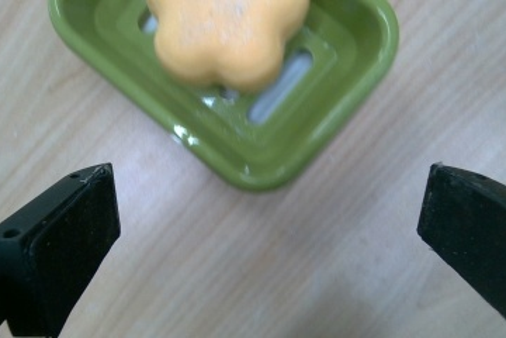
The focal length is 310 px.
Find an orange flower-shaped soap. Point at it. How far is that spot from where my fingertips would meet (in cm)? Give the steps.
Where the fingertips would meet: at (263, 174), depth ~ 11.2 cm
Orange flower-shaped soap: at (226, 38), depth ~ 11.1 cm
Forward = object depth - fingertip depth = 11.1 - 11.2 = -0.1 cm
Right of the fingertips ~ -1.3 cm
Down from the fingertips ~ -5.0 cm
Distance = sqrt(forward**2 + right**2 + down**2) = sqrt((-0.1)**2 + (-1.3)**2 + (-5.0)**2) = 5.2 cm
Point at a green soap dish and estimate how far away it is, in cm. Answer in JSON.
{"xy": [332, 106], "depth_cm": 12.1}
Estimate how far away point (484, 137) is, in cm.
14.7
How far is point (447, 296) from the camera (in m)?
0.156
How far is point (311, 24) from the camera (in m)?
0.135
